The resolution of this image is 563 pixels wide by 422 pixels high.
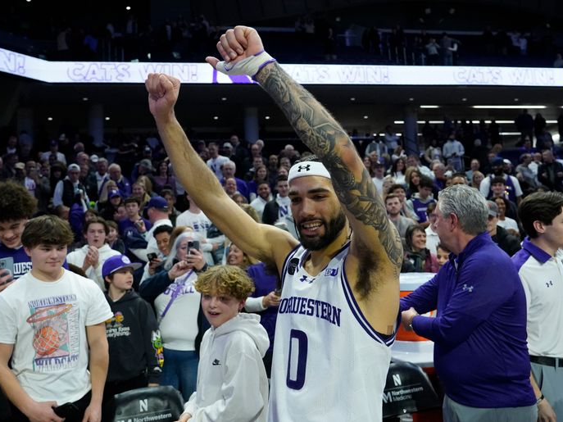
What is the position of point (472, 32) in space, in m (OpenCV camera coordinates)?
(8.38, -7.85, 27.44)

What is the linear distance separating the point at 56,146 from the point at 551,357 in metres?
14.0

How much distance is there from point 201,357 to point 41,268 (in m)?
1.07

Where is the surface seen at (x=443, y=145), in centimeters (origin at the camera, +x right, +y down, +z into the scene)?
(549, -222, 2112)

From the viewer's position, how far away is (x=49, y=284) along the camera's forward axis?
3.64m

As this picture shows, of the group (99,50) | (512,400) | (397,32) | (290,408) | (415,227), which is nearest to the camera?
(290,408)

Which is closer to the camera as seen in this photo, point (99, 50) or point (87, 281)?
point (87, 281)

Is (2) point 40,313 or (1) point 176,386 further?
(1) point 176,386

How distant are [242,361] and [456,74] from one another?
2067cm

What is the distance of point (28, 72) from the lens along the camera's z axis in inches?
707

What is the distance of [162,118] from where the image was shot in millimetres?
2351

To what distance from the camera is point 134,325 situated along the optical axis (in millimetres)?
4969

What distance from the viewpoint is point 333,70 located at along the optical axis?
2106 cm

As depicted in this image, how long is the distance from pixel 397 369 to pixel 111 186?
286 inches

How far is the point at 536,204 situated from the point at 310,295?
2351mm

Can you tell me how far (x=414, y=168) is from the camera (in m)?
11.8

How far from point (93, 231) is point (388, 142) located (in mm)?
15728

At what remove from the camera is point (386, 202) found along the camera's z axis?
8508mm

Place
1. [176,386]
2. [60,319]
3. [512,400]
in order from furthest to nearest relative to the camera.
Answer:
[176,386], [60,319], [512,400]

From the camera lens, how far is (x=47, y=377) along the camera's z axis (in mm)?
3543

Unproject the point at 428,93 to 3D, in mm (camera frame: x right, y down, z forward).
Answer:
(5758, -4602, 24498)

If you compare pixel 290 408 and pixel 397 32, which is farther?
pixel 397 32

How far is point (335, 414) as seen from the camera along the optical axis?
2.03 meters
